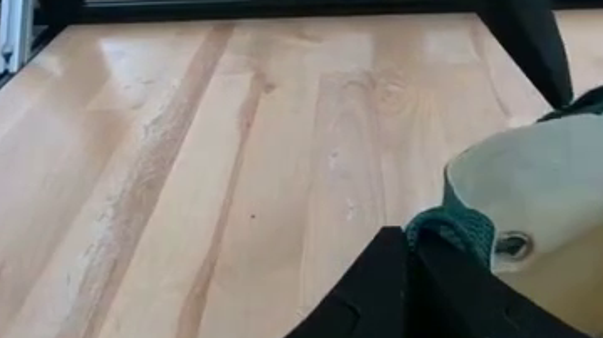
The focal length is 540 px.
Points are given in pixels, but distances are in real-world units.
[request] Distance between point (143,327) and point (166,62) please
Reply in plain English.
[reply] The distance separating point (143,327) and point (166,62) is roughly 293 millimetres.
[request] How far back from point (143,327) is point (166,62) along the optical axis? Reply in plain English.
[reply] The distance from the camera to point (166,62) exceeds that to point (143,327) by 233 millimetres.
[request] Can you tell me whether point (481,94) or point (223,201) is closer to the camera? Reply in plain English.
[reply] Of point (481,94) and point (223,201), the shallower in depth is point (223,201).
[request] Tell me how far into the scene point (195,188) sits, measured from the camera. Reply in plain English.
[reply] Point (195,188) lies at roughly 349 millimetres from the camera.
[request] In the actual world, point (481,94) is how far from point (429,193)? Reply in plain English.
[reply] The straight-line distance between point (481,94) and point (429,193) is 132 millimetres.
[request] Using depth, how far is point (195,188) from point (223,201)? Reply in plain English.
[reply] A string stretched from point (195,188) to point (223,201) would measure 25 millimetres.
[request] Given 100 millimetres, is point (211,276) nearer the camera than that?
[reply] no
